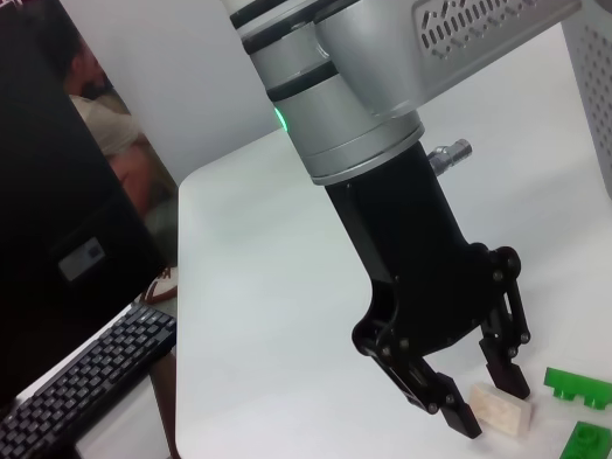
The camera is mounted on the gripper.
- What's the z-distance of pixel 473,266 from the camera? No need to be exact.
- Looks like 0.31 m.
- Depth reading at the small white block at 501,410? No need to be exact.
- About 0.37 m from the camera.
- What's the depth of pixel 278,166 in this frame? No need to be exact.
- It's roughly 0.68 m from the lens.
